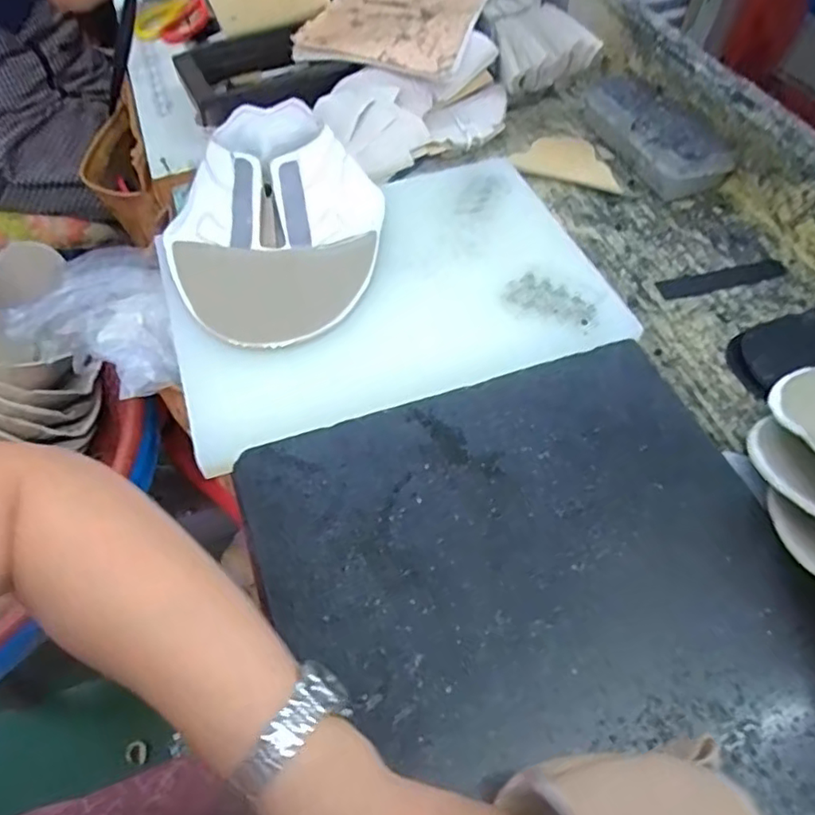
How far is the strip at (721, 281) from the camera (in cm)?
53.6
